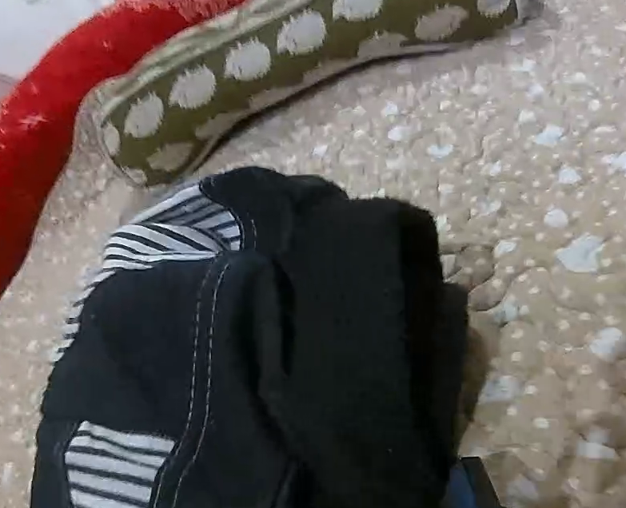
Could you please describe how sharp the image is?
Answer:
Somewhat soft and blurry
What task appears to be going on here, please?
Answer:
Folding or handling clothing
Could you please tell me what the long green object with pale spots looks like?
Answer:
A pillow or cushion
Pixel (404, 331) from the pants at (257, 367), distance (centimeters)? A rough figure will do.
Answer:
4 centimeters
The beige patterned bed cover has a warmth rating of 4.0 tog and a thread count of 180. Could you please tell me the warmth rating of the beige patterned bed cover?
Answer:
The warmth rating of the bed cover is 4.0 tog.
